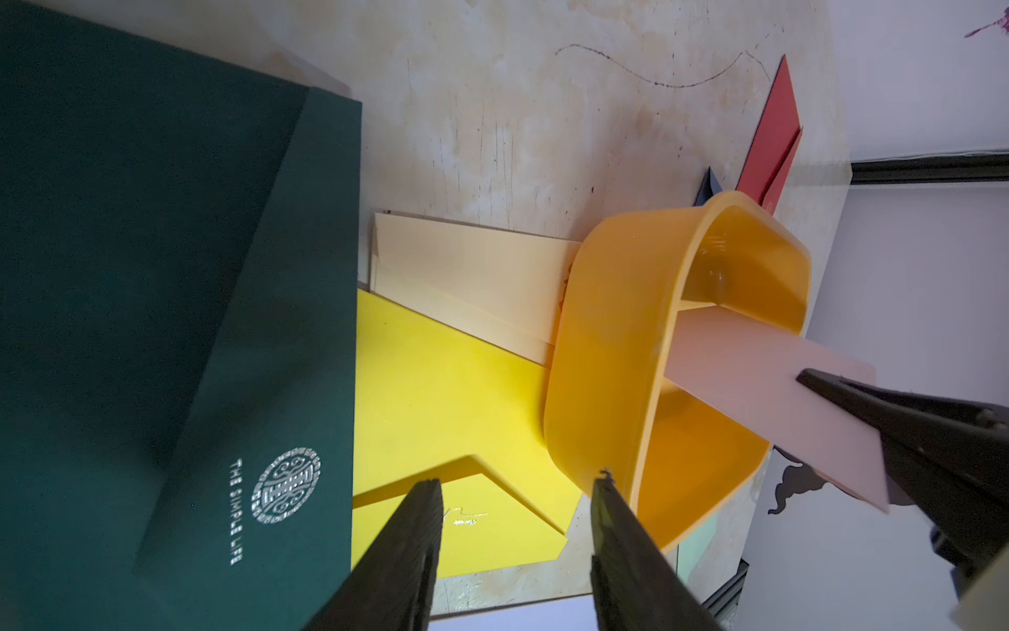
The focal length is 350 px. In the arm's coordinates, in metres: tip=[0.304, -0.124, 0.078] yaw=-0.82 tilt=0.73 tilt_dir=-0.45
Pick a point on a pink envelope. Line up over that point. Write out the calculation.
Pink envelope: pixel (765, 382)
Where the gripper would land: (405, 406)
Error right in the picture ≈ 0.177 m
Error up in the picture ≈ -0.016 m, after correcting for the viewing angle (in raw pixels, the point is above the landing spot)
Picture right, in the arm's axes = (cos(yaw), sin(yaw)) = (cos(-0.82), sin(-0.82)) = (0.682, -0.731)
Picture up, in the arm's axes = (-sin(yaw), cos(yaw)) = (0.731, 0.682)
Move = error right * picture right + error up * picture up = 0.177 * (0.682, -0.731) + (-0.016) * (0.731, 0.682) = (0.109, -0.140) m
Goal = tip + move = (0.304, -0.124) + (0.109, -0.140) = (0.413, -0.264) m
Length of the move = sqrt(0.109^2 + (-0.140)^2) = 0.177 m
Lined up before moving (within 0.02 m)? 0.177 >= 0.02, so no
